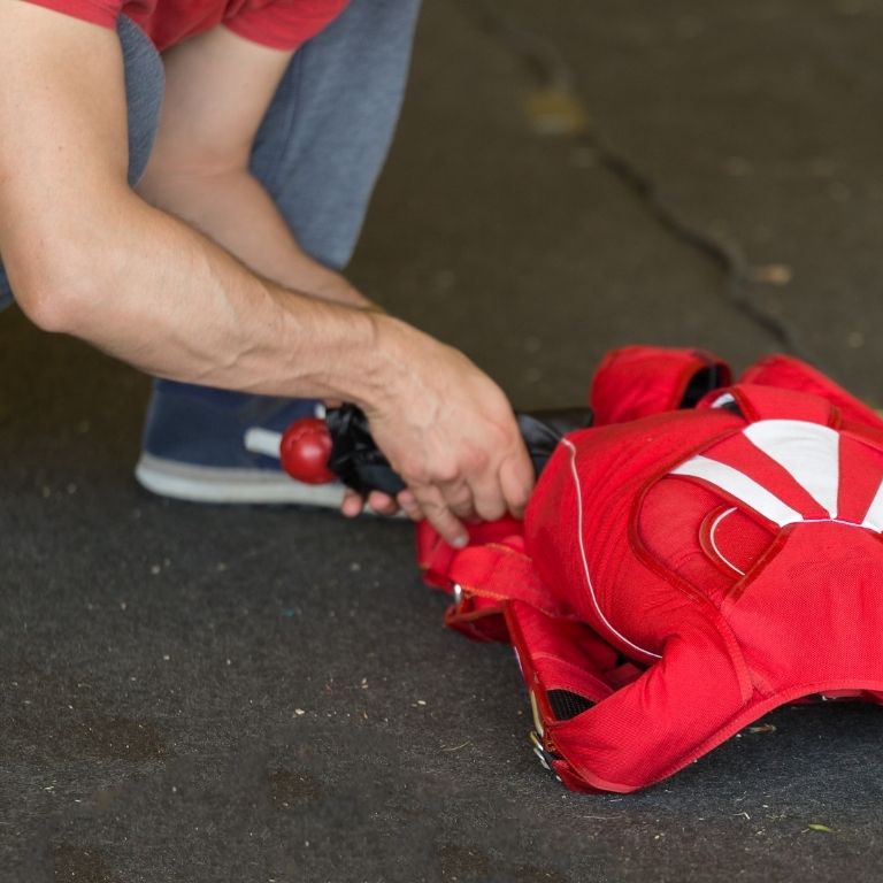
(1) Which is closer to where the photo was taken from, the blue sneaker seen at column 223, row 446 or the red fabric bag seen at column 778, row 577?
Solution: The red fabric bag
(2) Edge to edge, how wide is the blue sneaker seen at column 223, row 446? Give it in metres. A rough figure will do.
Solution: Approximately 0.09 metres
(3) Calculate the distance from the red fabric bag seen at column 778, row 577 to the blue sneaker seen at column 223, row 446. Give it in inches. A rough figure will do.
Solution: Approximately 24 inches
